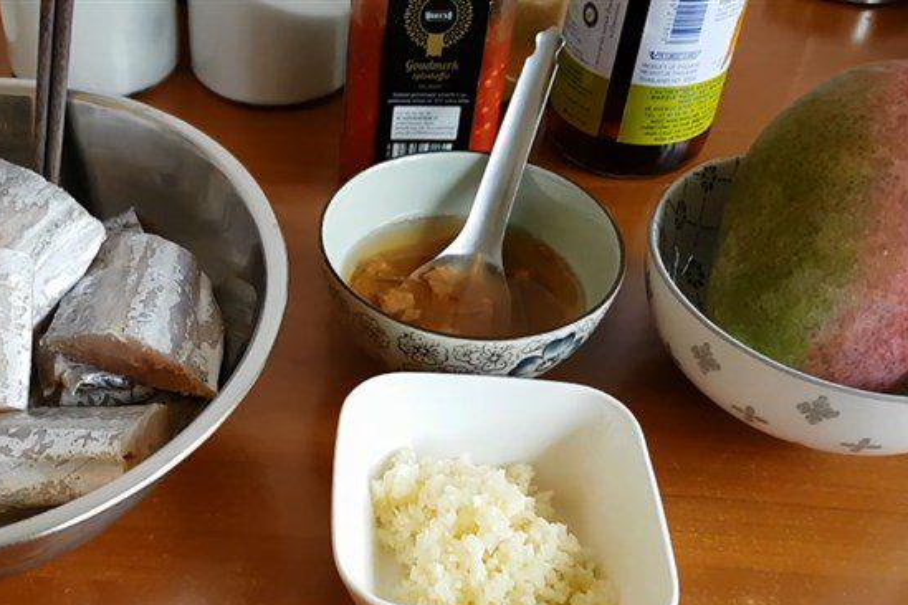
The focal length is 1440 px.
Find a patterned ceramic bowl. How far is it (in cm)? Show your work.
Location: (454, 195)
Edges: (321, 242), (622, 278)
Span in the image = √((622 − 321)² + (278 − 242)²) = 303 px
Actual span ≈ 11.4 cm
Distance = focal length × actual span / span in the image = 1440 × 11.4 / 303 = 54.2 cm
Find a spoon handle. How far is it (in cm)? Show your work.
Location: (511, 151)
Edges: (480, 250), (553, 27)
Span in the image = √((553 − 480)² + (250 − 27)²) = 235 px
Actual span ≈ 8.9 cm
Distance = focal length × actual span / span in the image = 1440 × 8.9 / 235 = 54.5 cm
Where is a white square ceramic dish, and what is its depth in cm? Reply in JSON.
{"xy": [584, 503], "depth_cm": 47.7}
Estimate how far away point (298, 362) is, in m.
0.544
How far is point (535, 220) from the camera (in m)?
0.556
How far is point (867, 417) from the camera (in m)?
0.464
